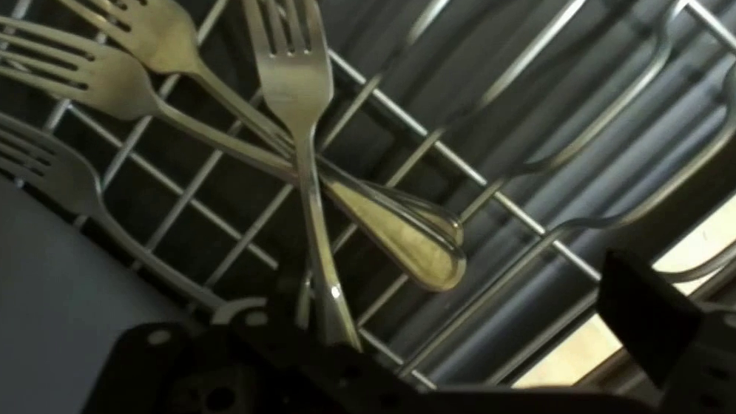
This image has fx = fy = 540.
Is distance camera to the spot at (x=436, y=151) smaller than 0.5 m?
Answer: Yes
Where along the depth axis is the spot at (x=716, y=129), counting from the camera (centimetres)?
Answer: 20.5 cm
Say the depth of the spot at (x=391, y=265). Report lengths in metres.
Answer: 0.235 m
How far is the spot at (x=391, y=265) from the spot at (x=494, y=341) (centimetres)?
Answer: 5.8 cm
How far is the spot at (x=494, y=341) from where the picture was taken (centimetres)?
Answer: 24.2 cm
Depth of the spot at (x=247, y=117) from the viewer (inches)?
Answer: 8.1 in
